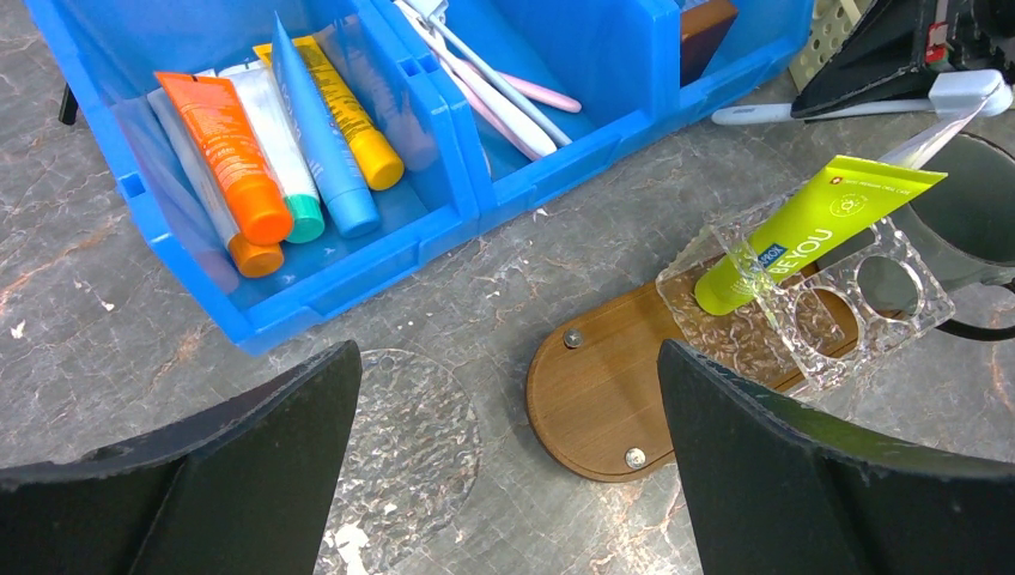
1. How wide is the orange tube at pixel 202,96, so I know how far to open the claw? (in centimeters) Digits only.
3.1
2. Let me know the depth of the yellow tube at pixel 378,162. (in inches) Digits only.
13.3
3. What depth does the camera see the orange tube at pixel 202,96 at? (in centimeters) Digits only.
33.0
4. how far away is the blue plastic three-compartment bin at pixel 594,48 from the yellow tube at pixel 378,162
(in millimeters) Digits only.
170
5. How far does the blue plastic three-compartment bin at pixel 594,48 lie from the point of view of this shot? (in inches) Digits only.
14.3
